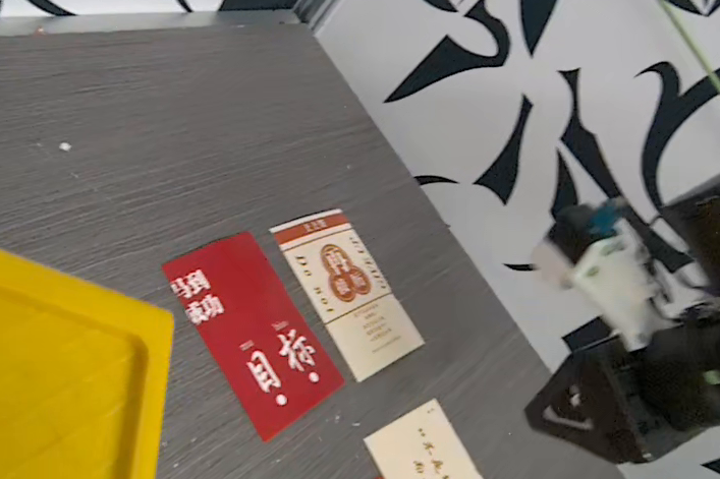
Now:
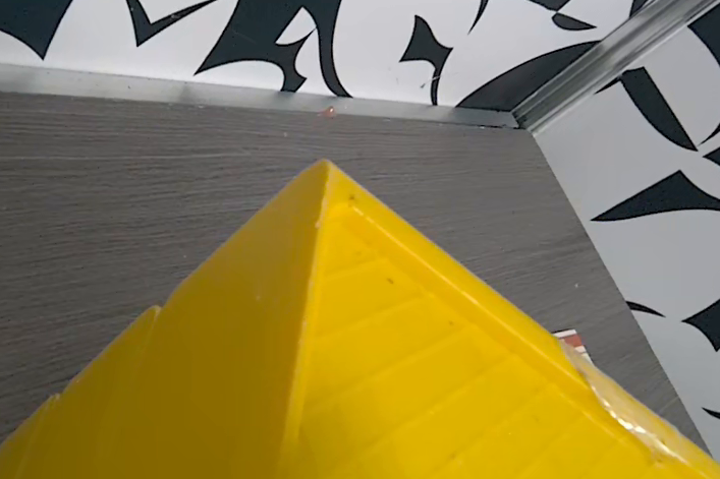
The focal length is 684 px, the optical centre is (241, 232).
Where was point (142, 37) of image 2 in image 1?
out of view
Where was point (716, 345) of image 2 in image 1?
[503, 200]
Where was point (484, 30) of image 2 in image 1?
out of view
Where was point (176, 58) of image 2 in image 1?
out of view
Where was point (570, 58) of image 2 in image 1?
out of view
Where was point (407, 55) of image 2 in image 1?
out of view
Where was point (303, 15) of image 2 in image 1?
out of view
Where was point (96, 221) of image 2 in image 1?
out of view
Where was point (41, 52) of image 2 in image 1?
out of view
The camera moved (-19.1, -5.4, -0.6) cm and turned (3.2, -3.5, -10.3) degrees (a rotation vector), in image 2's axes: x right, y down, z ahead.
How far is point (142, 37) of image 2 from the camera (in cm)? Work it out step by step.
In image 1: out of view, so can't triangulate
Depth ~ 46.3 cm
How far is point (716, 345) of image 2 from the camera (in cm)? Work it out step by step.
In image 1: (503, 200)
Lens distortion: small
Without the rotation = (503, 200) rotated by (-3.2, 3.5, 10.3) degrees = (550, 290)
Shift in x = 550 - 716 = -166 px
Pixels from centre = 550 - 241 = 309 px
Depth = (focal length * move right - pixels from centre * move ahead) / shift = (684 * (-19.1) - 309 * (-0.6)) / (-166) = (-13064.4 - (-185.4)) / (-166) = -12879 / (-166) = 77.6 cm
